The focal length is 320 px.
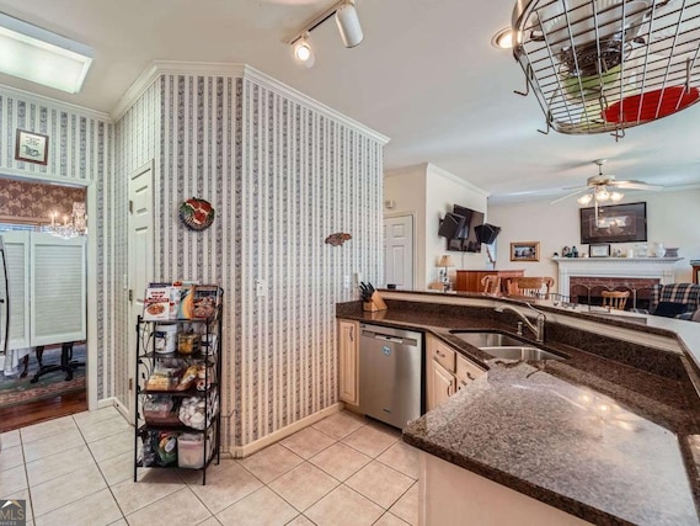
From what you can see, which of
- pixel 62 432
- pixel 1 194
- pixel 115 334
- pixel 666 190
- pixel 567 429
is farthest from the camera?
pixel 666 190

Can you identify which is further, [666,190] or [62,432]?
[666,190]

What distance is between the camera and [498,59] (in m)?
2.14

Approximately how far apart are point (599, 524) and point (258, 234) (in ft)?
7.02

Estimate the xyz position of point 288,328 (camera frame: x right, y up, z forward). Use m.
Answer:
(-0.49, -0.51, 2.48)

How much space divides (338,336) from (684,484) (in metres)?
2.39

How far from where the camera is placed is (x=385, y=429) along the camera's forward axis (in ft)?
8.53

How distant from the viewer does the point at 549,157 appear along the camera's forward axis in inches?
165

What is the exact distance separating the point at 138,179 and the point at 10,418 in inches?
92.2

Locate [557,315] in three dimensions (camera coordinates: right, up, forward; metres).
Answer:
(1.23, -0.32, 1.94)

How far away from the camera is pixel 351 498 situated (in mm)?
1830

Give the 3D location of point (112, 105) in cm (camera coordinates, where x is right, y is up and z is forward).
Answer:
(-207, 137, 272)

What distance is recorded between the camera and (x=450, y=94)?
259 cm

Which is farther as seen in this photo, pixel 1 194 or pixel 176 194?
pixel 1 194

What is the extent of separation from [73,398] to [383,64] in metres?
4.08

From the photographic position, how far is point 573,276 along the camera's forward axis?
22.1ft

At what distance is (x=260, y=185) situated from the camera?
7.56ft

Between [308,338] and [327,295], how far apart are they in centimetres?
42

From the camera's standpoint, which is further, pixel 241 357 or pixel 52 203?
pixel 52 203

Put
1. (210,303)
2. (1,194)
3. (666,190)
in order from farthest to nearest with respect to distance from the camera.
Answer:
(666,190), (1,194), (210,303)

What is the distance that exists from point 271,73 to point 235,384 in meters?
2.22

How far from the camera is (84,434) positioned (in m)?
2.43

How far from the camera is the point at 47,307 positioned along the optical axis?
3460 millimetres
